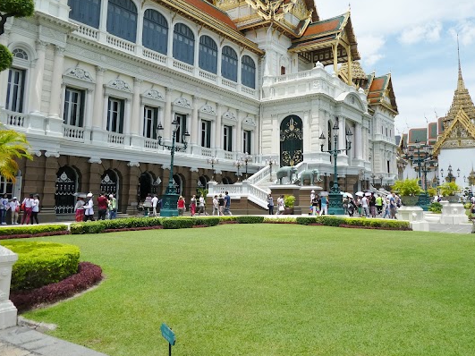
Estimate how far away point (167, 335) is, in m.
3.443
